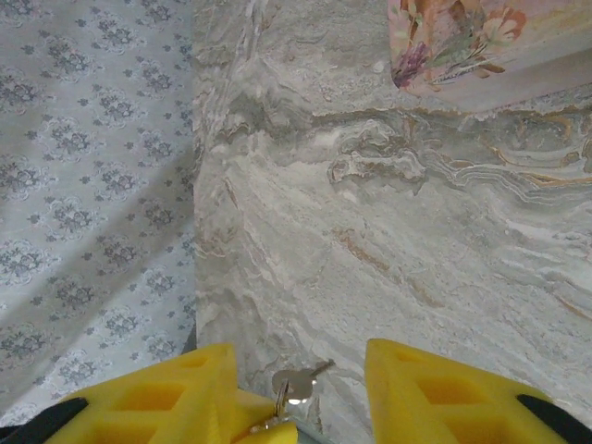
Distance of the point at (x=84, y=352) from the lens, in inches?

Close to 21.6 in.

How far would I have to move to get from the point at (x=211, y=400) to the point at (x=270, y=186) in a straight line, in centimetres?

The distance is about 36.8 cm.

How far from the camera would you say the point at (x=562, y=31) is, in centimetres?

The depth is 14.5 cm.

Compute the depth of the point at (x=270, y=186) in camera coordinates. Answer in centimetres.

It's about 43.0 cm away.

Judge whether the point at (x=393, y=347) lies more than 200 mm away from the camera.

No

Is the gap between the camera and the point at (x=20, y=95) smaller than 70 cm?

Yes

